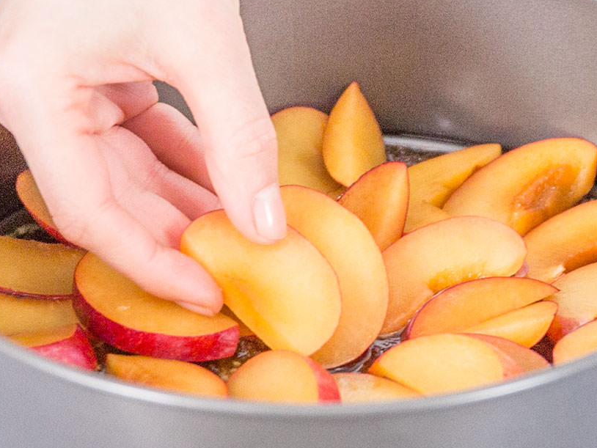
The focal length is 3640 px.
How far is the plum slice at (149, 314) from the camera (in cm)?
110.7
